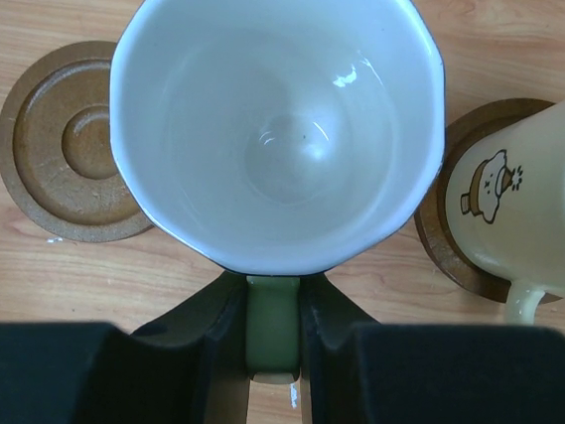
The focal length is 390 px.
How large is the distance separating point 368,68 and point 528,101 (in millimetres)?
142

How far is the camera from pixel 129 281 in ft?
0.71

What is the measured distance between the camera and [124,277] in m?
0.22

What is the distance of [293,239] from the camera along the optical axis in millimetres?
99

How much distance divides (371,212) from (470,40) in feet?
0.56

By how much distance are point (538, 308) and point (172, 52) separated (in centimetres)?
22.1

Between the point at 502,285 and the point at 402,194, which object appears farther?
the point at 502,285

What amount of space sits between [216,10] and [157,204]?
0.05 meters

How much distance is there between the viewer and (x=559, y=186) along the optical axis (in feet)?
0.36

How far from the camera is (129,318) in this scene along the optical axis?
218mm

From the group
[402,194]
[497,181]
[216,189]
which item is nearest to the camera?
[402,194]

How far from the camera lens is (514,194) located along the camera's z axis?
133 millimetres

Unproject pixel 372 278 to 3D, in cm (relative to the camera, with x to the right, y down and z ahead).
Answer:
(5.0, 3.6, 21.1)

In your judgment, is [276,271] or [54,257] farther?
[54,257]

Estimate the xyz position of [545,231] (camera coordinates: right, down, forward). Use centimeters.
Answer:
(8.3, 0.6, 11.9)

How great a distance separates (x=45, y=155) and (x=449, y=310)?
236mm

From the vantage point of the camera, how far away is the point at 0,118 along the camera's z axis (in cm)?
21.2

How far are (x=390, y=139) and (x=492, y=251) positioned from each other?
0.313ft

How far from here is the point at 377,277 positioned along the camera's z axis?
0.21 metres

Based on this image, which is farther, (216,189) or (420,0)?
(420,0)

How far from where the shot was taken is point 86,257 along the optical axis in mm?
220

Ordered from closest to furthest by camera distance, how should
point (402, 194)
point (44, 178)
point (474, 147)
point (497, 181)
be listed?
point (402, 194)
point (497, 181)
point (474, 147)
point (44, 178)

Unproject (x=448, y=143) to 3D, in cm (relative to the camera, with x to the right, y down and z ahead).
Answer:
(8.8, -3.6, 20.1)
